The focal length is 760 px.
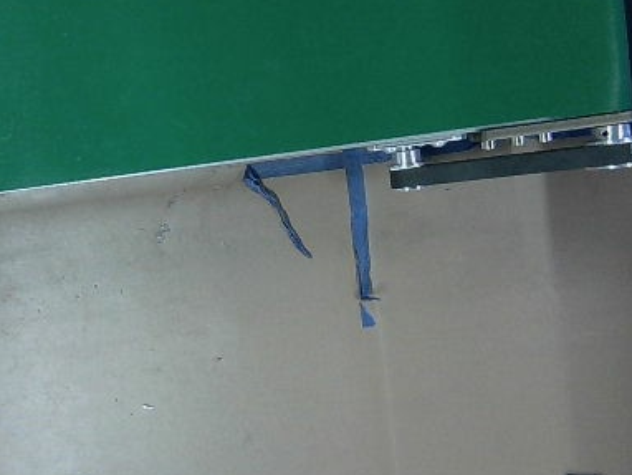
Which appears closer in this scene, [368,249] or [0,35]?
[0,35]

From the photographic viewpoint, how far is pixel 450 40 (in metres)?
0.376

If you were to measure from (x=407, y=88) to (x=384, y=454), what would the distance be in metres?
0.229

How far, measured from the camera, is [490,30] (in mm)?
376

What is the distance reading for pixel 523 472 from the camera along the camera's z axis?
0.481 metres

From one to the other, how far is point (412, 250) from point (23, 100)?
0.770ft

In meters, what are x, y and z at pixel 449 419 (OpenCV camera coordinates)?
(0.081, 0.111, 0.475)

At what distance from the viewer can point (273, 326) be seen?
46.3 cm

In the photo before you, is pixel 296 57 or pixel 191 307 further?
pixel 191 307

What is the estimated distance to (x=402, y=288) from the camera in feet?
1.524

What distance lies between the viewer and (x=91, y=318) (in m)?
0.458

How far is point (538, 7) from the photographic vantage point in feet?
1.233

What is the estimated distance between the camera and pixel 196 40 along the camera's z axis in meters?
0.372

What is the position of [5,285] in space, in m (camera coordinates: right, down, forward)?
(-0.187, 0.029, 0.453)

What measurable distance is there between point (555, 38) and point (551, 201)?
116mm

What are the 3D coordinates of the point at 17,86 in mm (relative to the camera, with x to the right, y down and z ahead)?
(-148, -75, 370)

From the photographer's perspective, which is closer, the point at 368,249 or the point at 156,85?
the point at 156,85

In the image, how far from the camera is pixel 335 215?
457 mm

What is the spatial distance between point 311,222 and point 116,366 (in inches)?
5.81

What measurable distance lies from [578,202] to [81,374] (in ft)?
1.036

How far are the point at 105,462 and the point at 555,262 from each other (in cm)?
29.9
